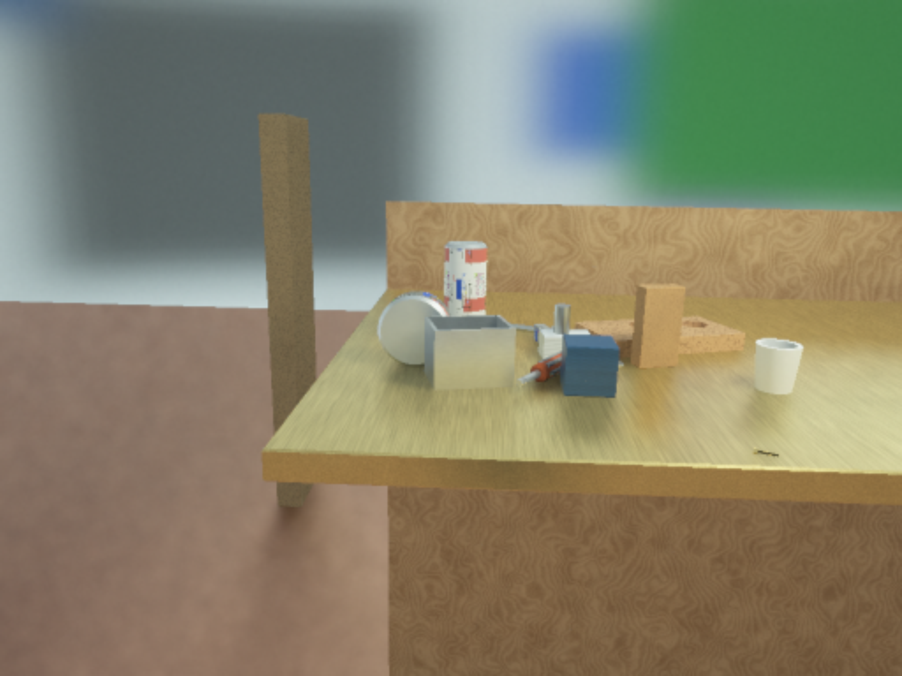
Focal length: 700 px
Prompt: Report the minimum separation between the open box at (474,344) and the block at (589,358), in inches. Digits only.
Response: 2.0

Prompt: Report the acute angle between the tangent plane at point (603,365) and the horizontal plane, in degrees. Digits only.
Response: 90

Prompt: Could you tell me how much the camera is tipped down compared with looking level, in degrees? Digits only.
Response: 14

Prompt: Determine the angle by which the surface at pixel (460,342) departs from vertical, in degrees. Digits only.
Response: 0

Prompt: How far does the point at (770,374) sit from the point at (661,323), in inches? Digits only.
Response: 5.2

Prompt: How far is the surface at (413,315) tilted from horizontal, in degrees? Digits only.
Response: 90

